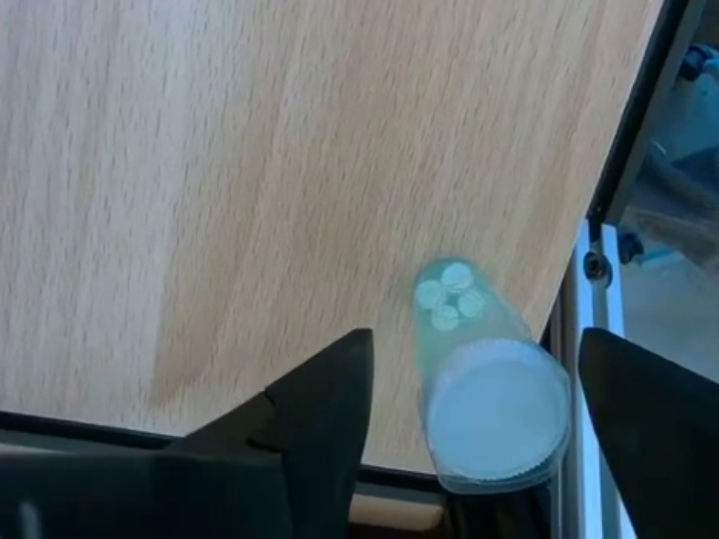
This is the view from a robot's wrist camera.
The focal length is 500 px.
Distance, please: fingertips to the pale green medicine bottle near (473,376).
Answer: 18 mm
